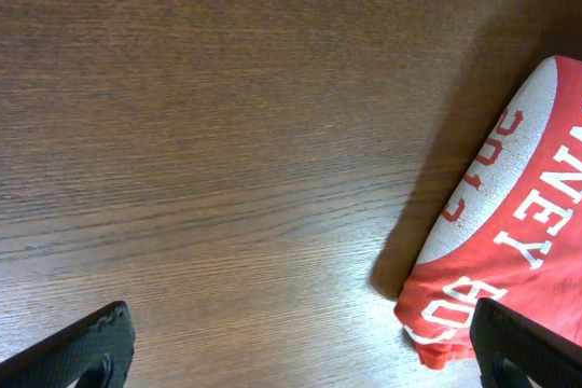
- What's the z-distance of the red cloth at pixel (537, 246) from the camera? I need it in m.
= 0.23
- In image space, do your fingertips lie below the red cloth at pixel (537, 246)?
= yes
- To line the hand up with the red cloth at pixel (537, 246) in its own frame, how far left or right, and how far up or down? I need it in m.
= 0.16 to the right, 0.06 down
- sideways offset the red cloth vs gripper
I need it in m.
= 0.16 to the right
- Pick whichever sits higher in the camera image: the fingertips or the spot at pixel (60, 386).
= the fingertips
